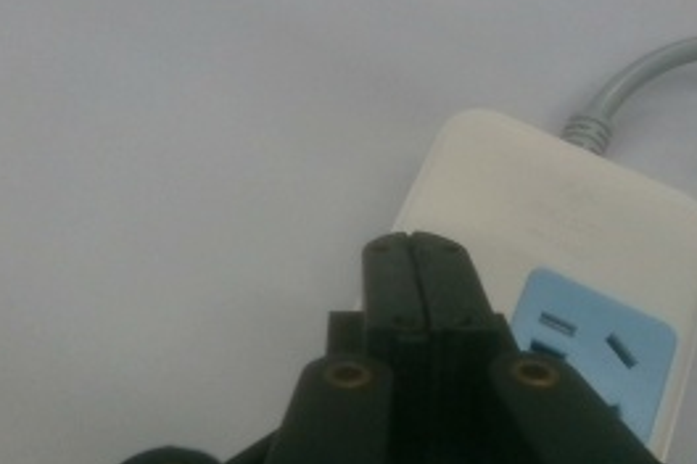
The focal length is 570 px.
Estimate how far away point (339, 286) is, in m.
0.155
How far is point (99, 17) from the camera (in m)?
0.177
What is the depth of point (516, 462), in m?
0.064
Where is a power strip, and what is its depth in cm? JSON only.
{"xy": [595, 246], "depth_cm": 13.1}
